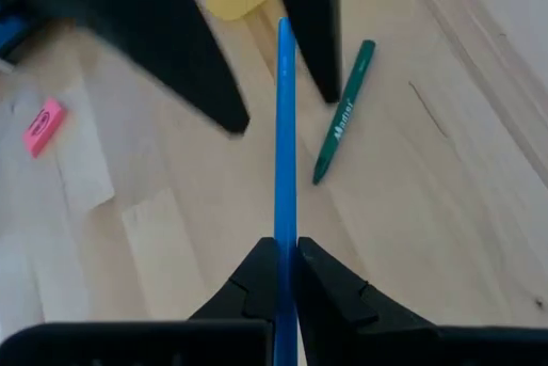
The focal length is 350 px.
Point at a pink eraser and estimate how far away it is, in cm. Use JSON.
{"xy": [47, 122], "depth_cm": 28.5}
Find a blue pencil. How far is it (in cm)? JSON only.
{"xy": [286, 156], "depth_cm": 11.9}
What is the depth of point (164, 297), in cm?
22.7
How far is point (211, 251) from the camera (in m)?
0.220
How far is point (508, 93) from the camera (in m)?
0.174
